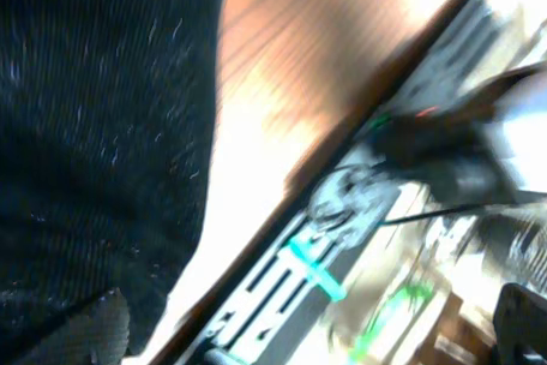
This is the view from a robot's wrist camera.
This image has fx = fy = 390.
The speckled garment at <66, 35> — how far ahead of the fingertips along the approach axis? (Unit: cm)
approximately 15.7 centimeters

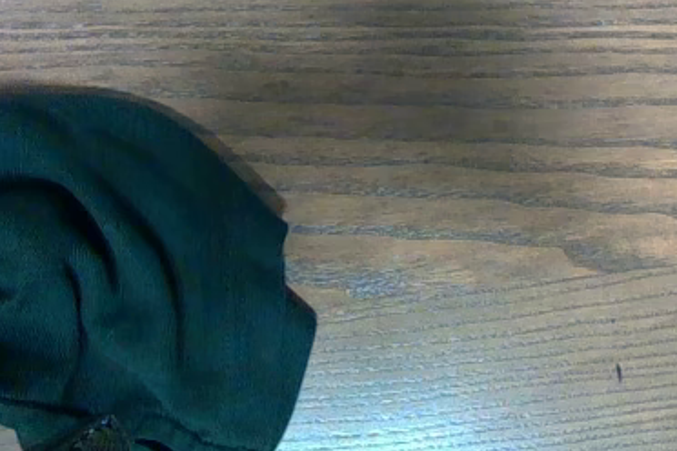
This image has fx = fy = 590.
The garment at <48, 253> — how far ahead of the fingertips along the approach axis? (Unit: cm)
approximately 8.3 centimeters

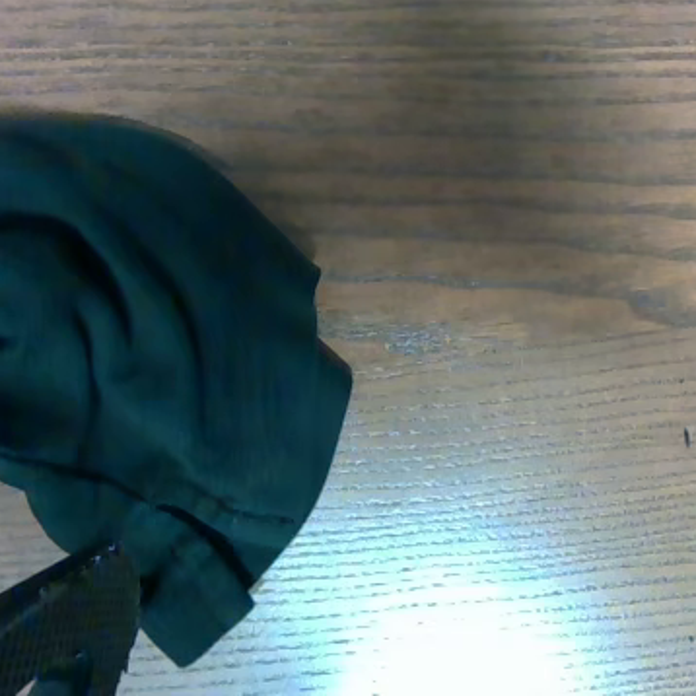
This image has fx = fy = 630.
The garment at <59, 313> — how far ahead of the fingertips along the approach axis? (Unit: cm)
approximately 8.4 centimeters

